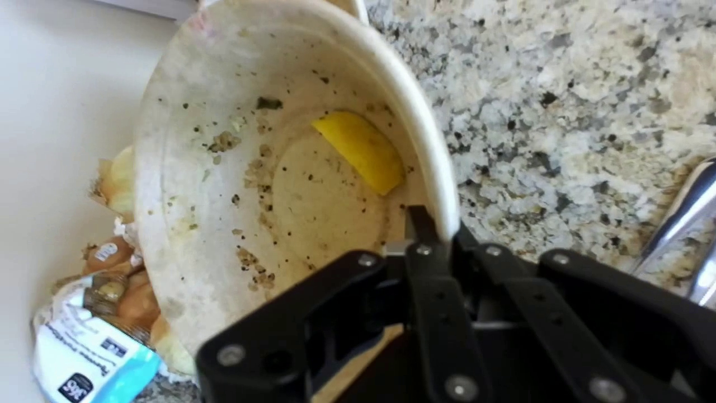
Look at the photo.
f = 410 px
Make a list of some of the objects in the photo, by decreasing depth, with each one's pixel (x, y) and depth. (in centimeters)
- blue white plastic package: [79, 356]; 43.6 cm
- yellow onion: [113, 188]; 43.2 cm
- shiny metal utensil: [696, 200]; 23.8 cm
- yellow lemon wedge: [364, 147]; 22.4 cm

